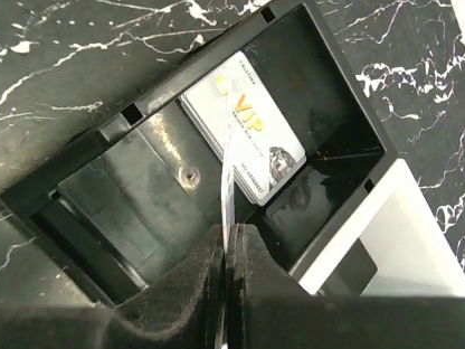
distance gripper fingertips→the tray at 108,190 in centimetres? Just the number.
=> 12.4
